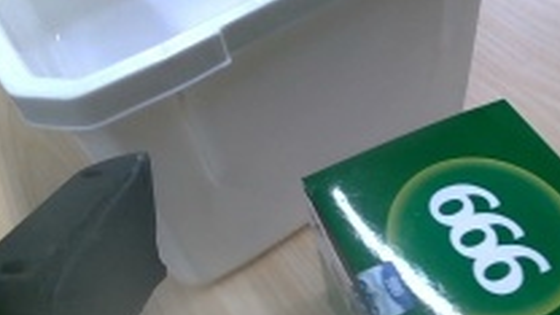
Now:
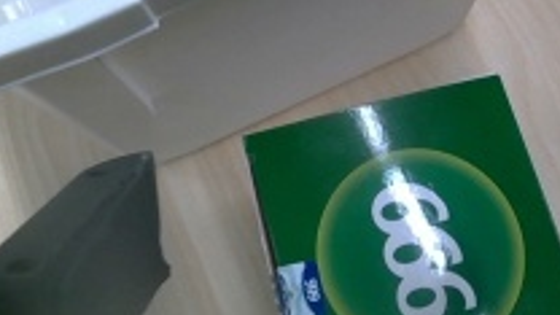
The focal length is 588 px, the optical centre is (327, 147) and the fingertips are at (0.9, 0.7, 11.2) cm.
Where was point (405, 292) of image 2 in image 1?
[480, 269]
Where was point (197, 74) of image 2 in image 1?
[252, 145]
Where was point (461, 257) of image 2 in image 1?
[522, 231]
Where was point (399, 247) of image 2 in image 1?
[464, 234]
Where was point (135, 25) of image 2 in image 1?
[214, 59]
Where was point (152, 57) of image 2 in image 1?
[218, 117]
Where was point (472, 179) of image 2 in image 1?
[512, 173]
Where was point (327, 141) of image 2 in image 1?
[377, 166]
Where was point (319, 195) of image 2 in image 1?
[380, 207]
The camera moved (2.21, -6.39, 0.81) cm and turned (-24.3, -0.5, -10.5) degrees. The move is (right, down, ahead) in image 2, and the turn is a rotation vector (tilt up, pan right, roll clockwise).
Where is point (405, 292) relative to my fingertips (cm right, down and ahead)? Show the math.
Same point in image 1: (480, 269)
Lens distortion: small
Corrected for the turn = (480, 269) rotated by (24.3, 0.5, 10.5) degrees = (483, 44)
Parallax in y = 44 - 292 = -248 px
Pixels from centre = 44 - 147 = -103 px
Depth = (focal length * move down - pixels from centre * move ahead) / parallax = (588 * (-6.39) - (-103) * 0.81) / (-248) = (-3757.32 - (-83.43)) / (-248) = -3673.89 / (-248) = 14.8 cm
Right of the camera = (x - centre x) * depth / focal length = (405 - 327) * 14.8 / 588 = 2.0 cm
Down from the camera = (y - centre y) * depth / focal length = (292 - 147) * 14.8 / 588 = 3.6 cm
From the fingertips = (right, down, depth) - fingertips = (2.0, 3.6, 14.8) - (0.9, 0.7, 11.2) = (1.1, 2.9, 3.6) cm
Would the fingertips close on that exact spot? no
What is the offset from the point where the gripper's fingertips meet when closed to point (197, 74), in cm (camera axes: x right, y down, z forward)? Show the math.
Same point in image 1: (252, 145)
Lens distortion: small
Corrected for the turn = (252, 145) rotated by (24.3, 0.5, 10.5) degrees = (276, -135)
Parallax in y = -135 - 74 = -209 px
Pixels from centre = -135 - 147 = -282 px
Depth = (focal length * move down - pixels from centre * move ahead) / parallax = (588 * (-6.39) - (-282) * 0.81) / (-209) = (-3757.32 - (-228.42)) / (-209) = -3528.9 / (-209) = 16.9 cm
Right of the camera = (x - centre x) * depth / focal length = (197 - 327) * 16.9 / 588 = -3.7 cm
Down from the camera = (y - centre y) * depth / focal length = (74 - 147) * 16.9 / 588 = -2.1 cm
From the fingertips = (right, down, depth) - fingertips = (-3.7, -2.1, 16.9) - (0.9, 0.7, 11.2) = (-4.6, -2.8, 5.7) cm
Would the fingertips close on that exact spot? no
